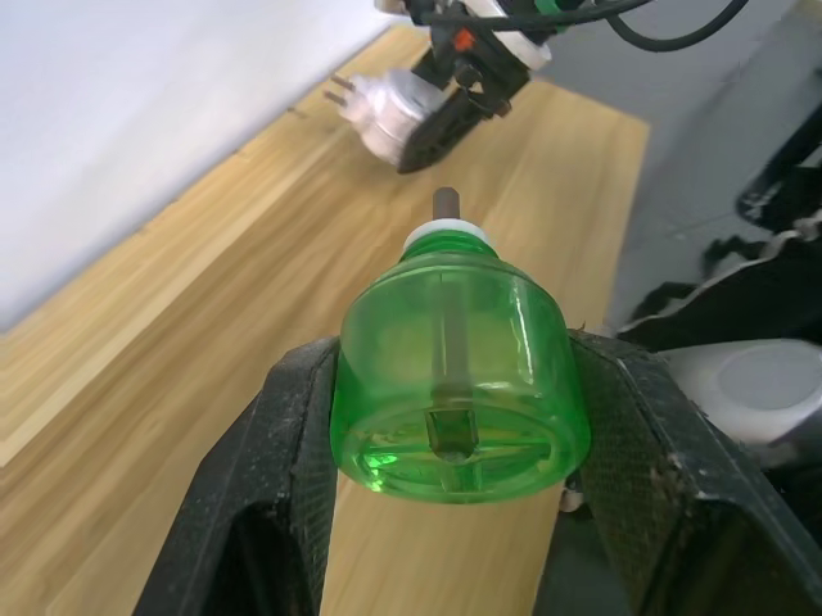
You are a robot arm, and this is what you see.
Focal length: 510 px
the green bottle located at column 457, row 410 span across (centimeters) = 4.8
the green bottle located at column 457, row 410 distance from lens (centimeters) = 7.6
